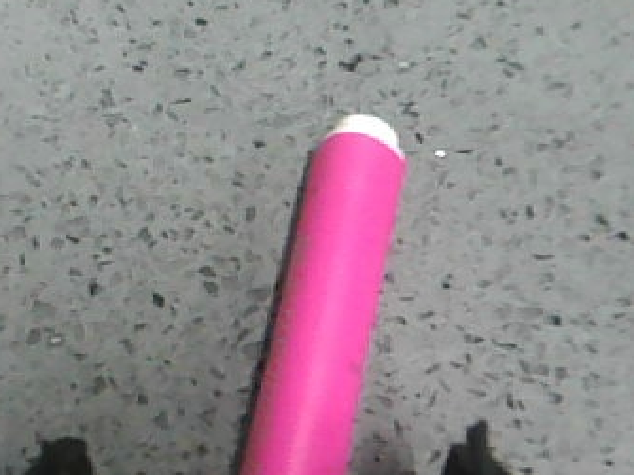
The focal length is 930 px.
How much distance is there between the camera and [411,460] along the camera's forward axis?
0.480 ft

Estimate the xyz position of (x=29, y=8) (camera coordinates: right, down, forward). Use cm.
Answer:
(-5.7, -4.5, 18.3)

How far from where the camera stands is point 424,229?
0.533 ft

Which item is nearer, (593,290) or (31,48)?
(593,290)

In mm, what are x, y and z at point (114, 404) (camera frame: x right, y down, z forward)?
(-33, 27, 150)

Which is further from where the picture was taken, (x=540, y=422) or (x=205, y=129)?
(x=205, y=129)

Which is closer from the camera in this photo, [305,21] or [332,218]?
[332,218]

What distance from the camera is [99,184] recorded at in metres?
0.167

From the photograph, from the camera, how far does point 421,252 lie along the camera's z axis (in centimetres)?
16.1

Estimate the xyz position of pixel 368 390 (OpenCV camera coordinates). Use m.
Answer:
(0.008, 0.025, 0.151)

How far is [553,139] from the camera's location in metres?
0.169

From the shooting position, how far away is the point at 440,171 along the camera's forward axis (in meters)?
0.167

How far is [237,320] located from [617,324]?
62 millimetres

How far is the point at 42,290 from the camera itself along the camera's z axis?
15.8cm

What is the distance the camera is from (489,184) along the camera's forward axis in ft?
0.544

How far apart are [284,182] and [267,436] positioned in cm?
4.9

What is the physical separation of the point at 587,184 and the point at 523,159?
12 millimetres

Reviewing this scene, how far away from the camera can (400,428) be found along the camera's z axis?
5.85 inches

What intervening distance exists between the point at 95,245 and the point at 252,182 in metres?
0.030

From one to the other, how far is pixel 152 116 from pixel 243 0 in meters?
0.031

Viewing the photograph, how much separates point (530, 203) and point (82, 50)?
89 millimetres
